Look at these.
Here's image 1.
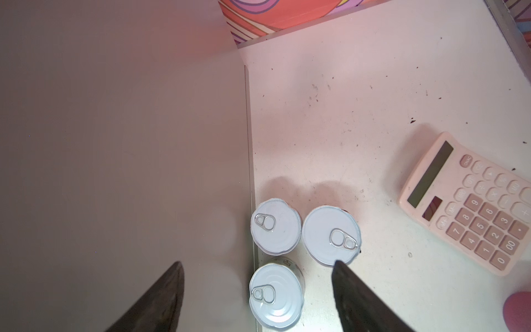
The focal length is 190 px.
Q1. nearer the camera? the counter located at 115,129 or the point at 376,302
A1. The point at 376,302.

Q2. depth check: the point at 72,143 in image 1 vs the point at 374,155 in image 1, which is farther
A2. The point at 374,155 in image 1.

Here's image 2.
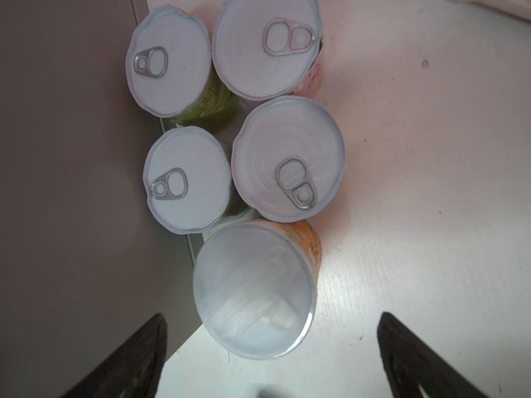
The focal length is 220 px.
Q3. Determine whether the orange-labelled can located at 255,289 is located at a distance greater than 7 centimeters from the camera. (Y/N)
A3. Y.

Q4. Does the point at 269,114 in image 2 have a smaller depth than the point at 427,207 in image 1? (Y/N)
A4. Y.

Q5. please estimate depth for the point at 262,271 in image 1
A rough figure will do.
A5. About 26 centimeters.

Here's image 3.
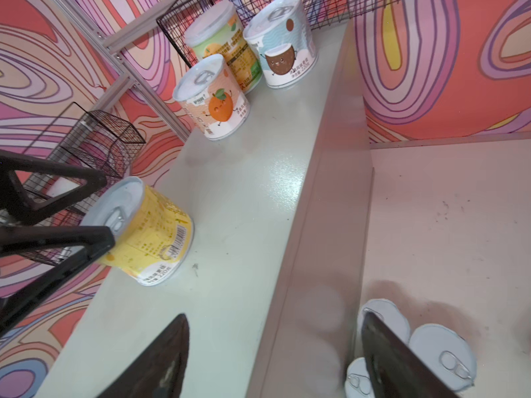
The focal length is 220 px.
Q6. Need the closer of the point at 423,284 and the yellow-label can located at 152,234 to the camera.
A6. The yellow-label can located at 152,234.

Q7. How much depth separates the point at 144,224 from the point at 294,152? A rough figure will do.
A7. About 3 centimeters.

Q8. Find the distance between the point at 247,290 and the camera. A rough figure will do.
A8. About 16 centimeters.

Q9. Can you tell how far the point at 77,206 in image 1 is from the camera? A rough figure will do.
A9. About 8 centimeters.

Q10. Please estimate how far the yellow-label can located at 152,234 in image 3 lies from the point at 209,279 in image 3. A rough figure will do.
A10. About 6 centimeters.

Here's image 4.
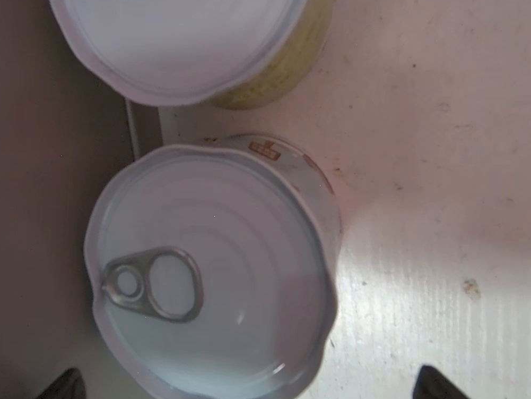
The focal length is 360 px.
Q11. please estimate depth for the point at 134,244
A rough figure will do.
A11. About 10 centimeters.

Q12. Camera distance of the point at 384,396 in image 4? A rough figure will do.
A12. About 16 centimeters.

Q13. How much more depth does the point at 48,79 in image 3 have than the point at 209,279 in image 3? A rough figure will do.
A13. About 41 centimeters.

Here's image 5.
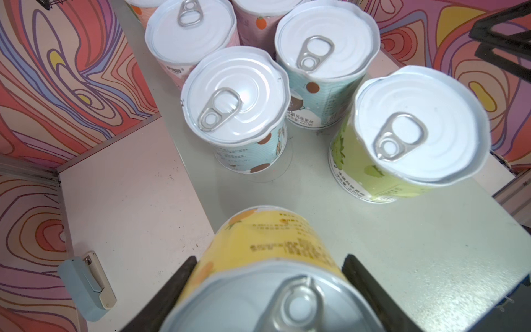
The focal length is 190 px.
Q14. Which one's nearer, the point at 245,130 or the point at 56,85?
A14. The point at 245,130.

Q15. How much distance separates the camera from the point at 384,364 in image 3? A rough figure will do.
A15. About 8 centimeters.

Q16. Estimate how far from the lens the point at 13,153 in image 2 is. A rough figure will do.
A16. About 11 centimeters.

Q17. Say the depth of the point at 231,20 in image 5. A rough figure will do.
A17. About 15 centimeters.

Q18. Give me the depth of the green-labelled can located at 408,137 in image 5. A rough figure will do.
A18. About 11 centimeters.

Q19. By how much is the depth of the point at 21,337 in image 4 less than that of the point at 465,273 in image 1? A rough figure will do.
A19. 15 centimeters.

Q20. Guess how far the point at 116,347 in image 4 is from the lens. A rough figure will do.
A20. About 11 centimeters.

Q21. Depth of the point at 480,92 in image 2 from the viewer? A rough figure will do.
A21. About 16 centimeters.

